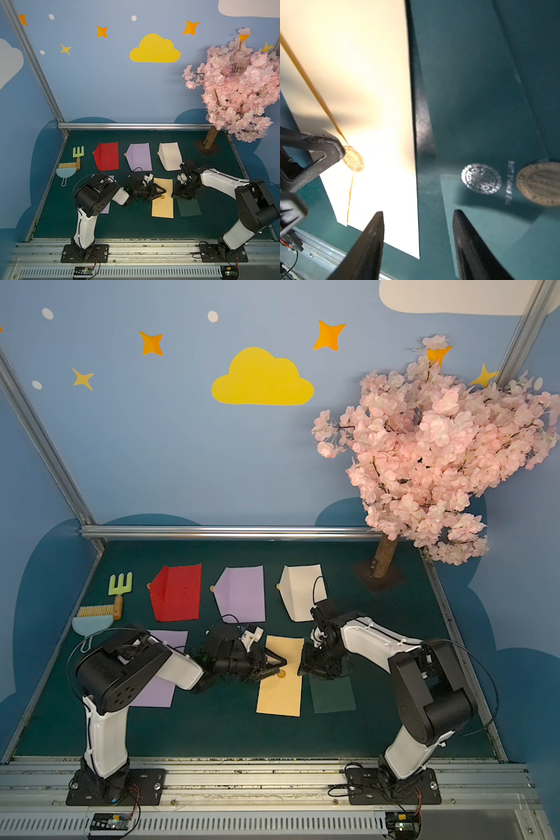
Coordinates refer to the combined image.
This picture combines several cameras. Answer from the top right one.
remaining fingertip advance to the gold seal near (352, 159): 1.7 inches
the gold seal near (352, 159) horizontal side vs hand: Left
